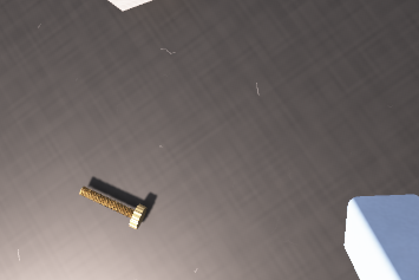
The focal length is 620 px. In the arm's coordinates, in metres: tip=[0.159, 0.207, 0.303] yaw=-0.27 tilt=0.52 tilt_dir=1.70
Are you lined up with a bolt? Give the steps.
Bolt: at (117, 207)
Spot straight below the gripper: (244, 163)
Gap right in the image ≈ -0.077 m
Gap up in the image ≈ -0.024 m
Image right, in the arm's axes = (cos(yaw), sin(yaw)) = (cos(-0.27), sin(-0.27)) = (0.964, -0.267)
Image up, in the arm's axes = (-sin(yaw), cos(yaw)) = (0.267, 0.964)
Move = gap right × image right + gap up × image up = -0.077 × (0.964, -0.267) + (-0.024) × (0.267, 0.964) = (-0.081, -0.003) m
New position = tip + move = (0.159, 0.207) + (-0.081, -0.003) = (0.078, 0.204) m
Length of the move = √((-0.081)² + (-0.003)²) = 0.081 m
Lined up (within 0.02 m)? 0.081 ≥ 0.02, so no
